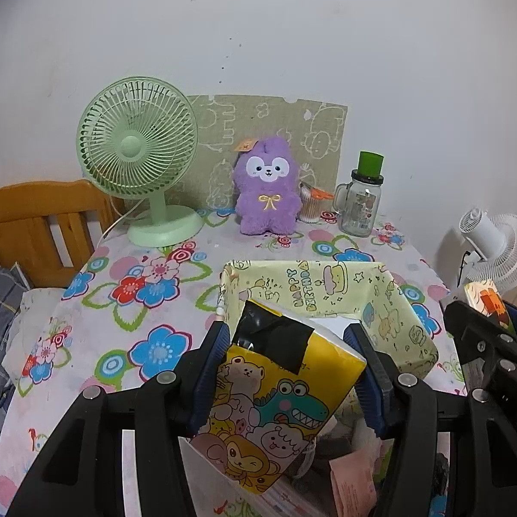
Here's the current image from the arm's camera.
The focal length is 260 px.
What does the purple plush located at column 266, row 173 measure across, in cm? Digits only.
12.7
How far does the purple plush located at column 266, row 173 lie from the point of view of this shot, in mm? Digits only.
521
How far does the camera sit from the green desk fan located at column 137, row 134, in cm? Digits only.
32.1
